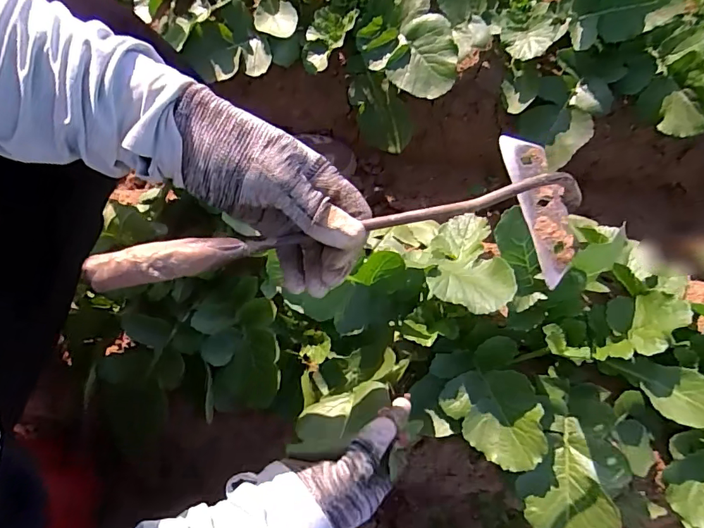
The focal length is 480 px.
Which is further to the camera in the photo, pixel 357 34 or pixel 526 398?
pixel 357 34

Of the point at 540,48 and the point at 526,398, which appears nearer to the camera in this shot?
the point at 526,398

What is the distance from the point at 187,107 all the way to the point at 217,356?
25.5cm

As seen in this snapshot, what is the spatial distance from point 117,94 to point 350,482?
0.286m

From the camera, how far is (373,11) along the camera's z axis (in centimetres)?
63.2

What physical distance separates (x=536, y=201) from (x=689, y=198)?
526 millimetres

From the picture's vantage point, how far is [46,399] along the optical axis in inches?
21.63

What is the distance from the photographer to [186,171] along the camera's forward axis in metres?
0.283

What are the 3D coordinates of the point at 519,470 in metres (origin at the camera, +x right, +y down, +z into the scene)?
(0.147, 0.182, 0.419)

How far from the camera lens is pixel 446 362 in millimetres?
459

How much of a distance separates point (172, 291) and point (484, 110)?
0.494m

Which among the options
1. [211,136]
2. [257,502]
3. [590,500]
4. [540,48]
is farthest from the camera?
[540,48]

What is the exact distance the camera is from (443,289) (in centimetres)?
41.1

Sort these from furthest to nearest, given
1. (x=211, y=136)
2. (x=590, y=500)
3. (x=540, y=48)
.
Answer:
(x=540, y=48), (x=590, y=500), (x=211, y=136)

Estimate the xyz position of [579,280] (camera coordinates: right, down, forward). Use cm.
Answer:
(21.1, 1.5, 43.9)

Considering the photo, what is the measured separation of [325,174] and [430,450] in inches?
12.79

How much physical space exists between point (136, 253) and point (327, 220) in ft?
0.373

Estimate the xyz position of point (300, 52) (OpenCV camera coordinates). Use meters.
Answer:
(-0.072, -0.293, 0.658)

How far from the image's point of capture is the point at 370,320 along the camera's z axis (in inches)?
17.83

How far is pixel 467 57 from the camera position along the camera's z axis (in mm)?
655

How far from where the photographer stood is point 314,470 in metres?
0.332

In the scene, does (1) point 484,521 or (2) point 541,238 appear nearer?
(2) point 541,238

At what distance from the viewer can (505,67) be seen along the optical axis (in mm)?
657
